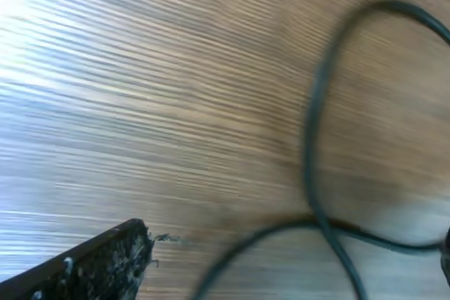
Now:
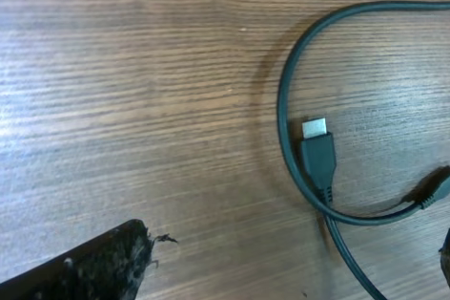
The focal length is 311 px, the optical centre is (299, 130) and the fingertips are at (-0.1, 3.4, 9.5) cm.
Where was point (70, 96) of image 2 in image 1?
[117, 72]
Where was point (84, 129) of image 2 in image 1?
[117, 106]
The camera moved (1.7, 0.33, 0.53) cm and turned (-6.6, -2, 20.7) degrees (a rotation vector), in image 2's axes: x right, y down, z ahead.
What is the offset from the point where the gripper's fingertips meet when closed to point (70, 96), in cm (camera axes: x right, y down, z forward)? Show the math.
In image 1: (117, 72)
Lens distortion: small
Without the rotation = (117, 72) rotated by (6.6, 2, -20.7) degrees = (113, 103)
Shift in x = 113 - 70 = 43 px
Pixels from centre = 113 - 299 = -186 px
Depth = (focal length · move right - pixels from centre · move ahead) / shift = (311 · 1.7 - (-186) · 0.53) / 43 = (528.7 - (-98.58)) / 43 = 627.28 / 43 = 14.6 cm
Right of the camera ≈ -11.0 cm
Down from the camera ≈ -1.6 cm
From the fingertips = (right, down, depth) - fingertips = (-11.0, -1.6, 14.6) - (-0.1, 3.4, 9.5) = (-10.9, -5.0, 5.1) cm
Would the fingertips close on that exact spot? no
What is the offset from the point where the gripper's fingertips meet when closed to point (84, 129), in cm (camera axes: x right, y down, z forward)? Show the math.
In image 1: (117, 106)
Lens distortion: small
Without the rotation = (117, 106) rotated by (6.6, 2, -20.7) degrees = (127, 135)
Shift in x = 127 - 84 = 43 px
Pixels from centre = 127 - 299 = -172 px
Depth = (focal length · move right - pixels from centre · move ahead) / shift = (311 · 1.7 - (-172) · 0.53) / 43 = (528.7 - (-91.16)) / 43 = 619.86 / 43 = 14.4 cm
Right of the camera ≈ -10.1 cm
Down from the camera ≈ 0.0 cm
From the fingertips = (right, down, depth) - fingertips = (-10.1, 0.0, 14.4) - (-0.1, 3.4, 9.5) = (-10.0, -3.4, 4.9) cm
Would the fingertips close on that exact spot? no
